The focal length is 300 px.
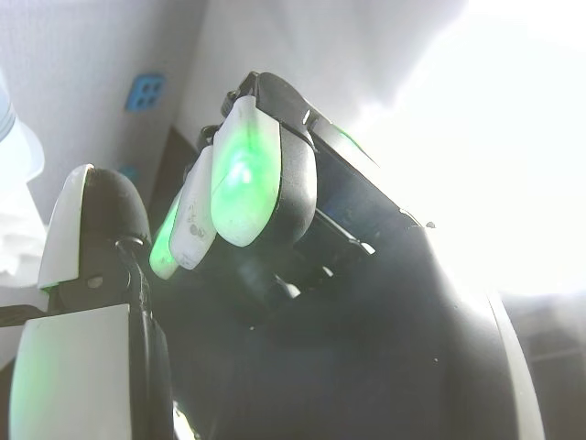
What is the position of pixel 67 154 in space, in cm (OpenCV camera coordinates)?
(-27.5, -8.9, 33.3)

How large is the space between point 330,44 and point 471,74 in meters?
0.18

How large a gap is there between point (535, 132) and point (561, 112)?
1.31 inches

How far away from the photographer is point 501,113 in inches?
14.98

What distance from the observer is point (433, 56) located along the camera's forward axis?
1.218 feet

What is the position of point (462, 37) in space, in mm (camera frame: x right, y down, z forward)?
(175, -231, 351)

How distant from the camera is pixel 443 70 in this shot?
0.38m

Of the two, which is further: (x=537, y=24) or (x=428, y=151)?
(x=428, y=151)

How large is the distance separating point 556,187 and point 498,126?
11.9 centimetres

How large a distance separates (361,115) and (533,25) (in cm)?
21.1

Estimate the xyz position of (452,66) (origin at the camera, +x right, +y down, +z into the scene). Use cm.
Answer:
(17.2, -20.7, 37.1)

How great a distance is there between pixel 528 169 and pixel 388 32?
10.17 inches

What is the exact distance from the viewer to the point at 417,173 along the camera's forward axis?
46.5 centimetres

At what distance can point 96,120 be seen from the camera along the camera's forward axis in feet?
1.12

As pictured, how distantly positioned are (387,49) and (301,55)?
0.361 ft

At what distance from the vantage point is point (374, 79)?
1.312 ft

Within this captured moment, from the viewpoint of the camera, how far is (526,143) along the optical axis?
38.9 centimetres

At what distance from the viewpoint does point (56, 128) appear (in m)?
0.30

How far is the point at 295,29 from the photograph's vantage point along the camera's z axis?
0.38 metres
